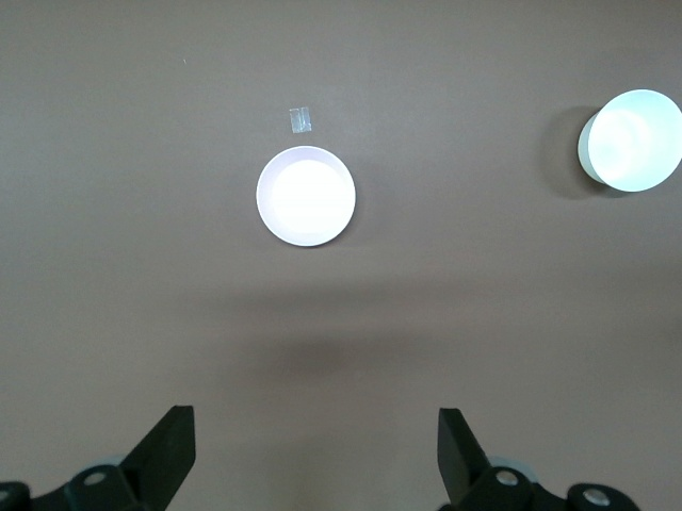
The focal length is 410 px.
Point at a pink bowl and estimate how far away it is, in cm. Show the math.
Position in the image: (306, 197)
Edges: (256, 196), (356, 196)
Size in the image = 356 - 256 = 100 px
True size ~ 12.5 cm
Depth = focal length * true size / size in the image = 410 * 12.5 / 100 = 51.2 cm
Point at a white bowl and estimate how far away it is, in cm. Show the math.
Position in the image: (631, 141)
Edges: (629, 92), (629, 192)
Size in the image = 192 - 92 = 100 px
True size ~ 11.9 cm
Depth = focal length * true size / size in the image = 410 * 11.9 / 100 = 48.8 cm
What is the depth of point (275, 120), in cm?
52.5
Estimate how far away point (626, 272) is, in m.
0.554
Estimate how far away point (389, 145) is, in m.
0.530
